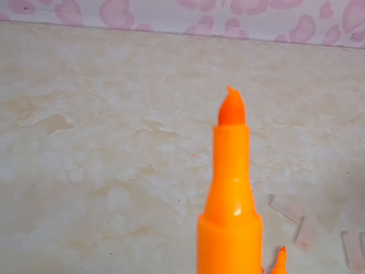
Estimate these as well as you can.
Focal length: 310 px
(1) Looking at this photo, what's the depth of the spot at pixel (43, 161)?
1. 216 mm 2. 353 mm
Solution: 2
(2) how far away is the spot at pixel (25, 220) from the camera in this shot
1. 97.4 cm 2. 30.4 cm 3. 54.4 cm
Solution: 2
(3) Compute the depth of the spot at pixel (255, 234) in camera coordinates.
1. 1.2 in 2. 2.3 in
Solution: 2
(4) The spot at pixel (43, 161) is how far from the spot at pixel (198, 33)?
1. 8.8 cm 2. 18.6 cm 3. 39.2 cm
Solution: 3
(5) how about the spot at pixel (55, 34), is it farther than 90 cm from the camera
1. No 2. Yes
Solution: 1
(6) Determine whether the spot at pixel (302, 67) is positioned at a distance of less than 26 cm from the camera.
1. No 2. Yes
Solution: 1
